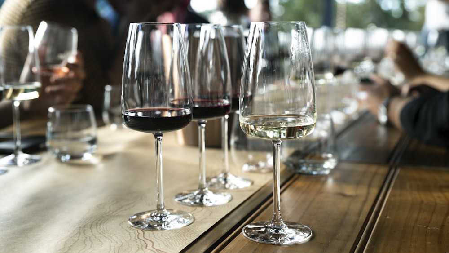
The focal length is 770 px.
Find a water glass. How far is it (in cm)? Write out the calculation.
Location: (313, 149)
Edges: (292, 171), (333, 126)
Size in the image = √((333 − 292)² + (171 − 126)²) = 61 px
True size ≈ 8.7 cm
Depth = focal length × true size / size in the image = 770 × 8.7 / 61 = 109.8 cm
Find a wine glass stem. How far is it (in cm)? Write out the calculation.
Location: (276, 185)
Edges: (276, 140), (276, 226)
Size in the image = 226 − 140 = 86 px
True size ≈ 8.9 cm
Depth = focal length × true size / size in the image = 770 × 8.9 / 86 = 79.7 cm
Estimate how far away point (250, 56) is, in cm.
79.9
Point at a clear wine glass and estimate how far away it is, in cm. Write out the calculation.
Location: (277, 109)
Edges: (277, 23), (277, 244)
Size in the image = 244 − 23 = 221 px
True size ≈ 22.8 cm
Depth = focal length × true size / size in the image = 770 × 22.8 / 221 = 79.4 cm
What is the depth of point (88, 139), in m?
1.165
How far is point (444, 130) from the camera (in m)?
1.294
